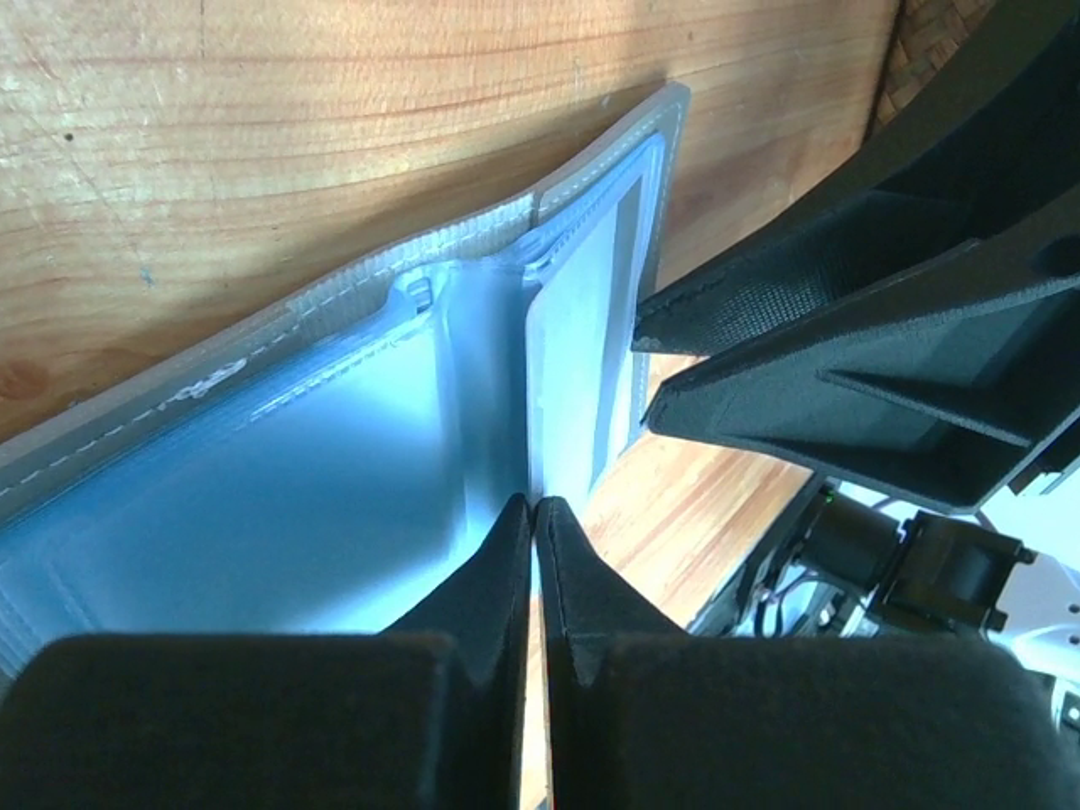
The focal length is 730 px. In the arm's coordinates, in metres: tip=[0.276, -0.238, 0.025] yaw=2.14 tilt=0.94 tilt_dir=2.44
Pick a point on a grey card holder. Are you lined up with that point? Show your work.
Grey card holder: at (259, 496)
Going straight down, the gripper lands at: (473, 466)
Offset right in the image ~ -0.052 m
Offset up in the image ~ 0.034 m (measured parallel to the ground, though from here the point appears below the landing spot)
Image right, in the arm's axes = (cos(yaw), sin(yaw)) = (cos(2.14), sin(2.14)) = (-0.539, 0.842)
Image up, in the arm's axes = (-sin(yaw), cos(yaw)) = (-0.842, -0.539)
Move = offset right * image right + offset up * image up = -0.052 * (-0.539, 0.842) + 0.034 * (-0.842, -0.539) = (-0.001, -0.062) m
Goal = tip + move = (0.276, -0.238) + (-0.001, -0.062) = (0.275, -0.300) m
Length of the move = sqrt((-0.001)**2 + (-0.062)**2) = 0.062 m
Lined up (within 0.02 m)? 0.062 >= 0.02, so no
